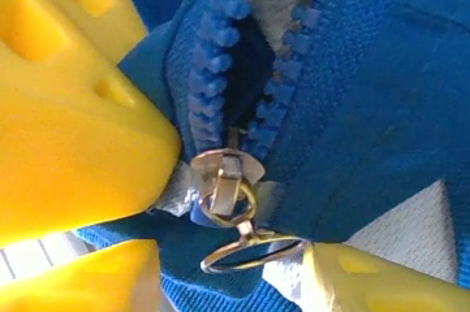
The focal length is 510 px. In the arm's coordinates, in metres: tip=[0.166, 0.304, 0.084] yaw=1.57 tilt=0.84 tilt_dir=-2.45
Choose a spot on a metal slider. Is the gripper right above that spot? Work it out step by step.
Metal slider: pixel (224, 185)
Where the gripper would land: (251, 260)
Offset right in the image: about 0.010 m (as if seen from straight overhead; perspective puts the point's pixel left of the landing spot)
Offset up in the image: about 0.015 m
Image right, in the arm's axes = (cos(yaw), sin(yaw)) = (cos(1.57), sin(1.57)) = (0.001, 1.000)
Image up, in the arm's axes = (-sin(yaw), cos(yaw)) = (-1.000, 0.001)
Move = offset right * image right + offset up * image up = 0.010 * (0.001, 1.000) + 0.015 * (-1.000, 0.001) = (-0.015, 0.010) m
Target = tip + move = (0.166, 0.304) + (-0.015, 0.010) = (0.151, 0.314) m
Length of the move = sqrt((-0.015)^2 + 0.010^2) = 0.018 m
Lined up (within 0.02 m)? 0.018 < 0.02, so yes
